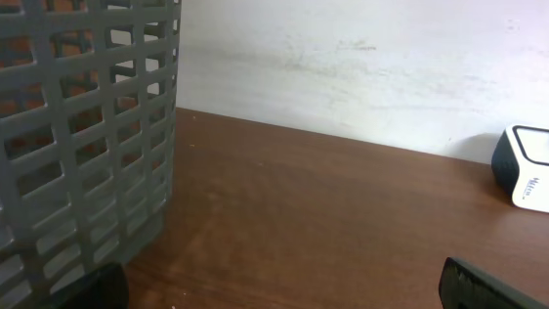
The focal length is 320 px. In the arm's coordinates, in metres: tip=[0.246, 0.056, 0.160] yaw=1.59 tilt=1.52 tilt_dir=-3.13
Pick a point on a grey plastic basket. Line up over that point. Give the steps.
Grey plastic basket: pixel (70, 135)
Spot straight below the gripper: below the picture
Error right in the picture ≈ -0.125 m
Error up in the picture ≈ 0.102 m
Picture right, in the arm's axes = (cos(yaw), sin(yaw)) = (cos(1.59), sin(1.59)) = (-0.019, 1.000)
Picture up, in the arm's axes = (-sin(yaw), cos(yaw)) = (-1.000, -0.019)
Move = error right · picture right + error up · picture up = -0.125 · (-0.019, 1.000) + 0.102 · (-1.000, -0.019) = (-0.100, -0.127) m
Goal = tip + move = (0.246, 0.056) + (-0.100, -0.127) = (0.146, -0.071) m
Length of the move = √((-0.100)² + (-0.127)²) = 0.162 m
Lined up before the move (within 0.02 m)? 0.162 ≥ 0.02, so no
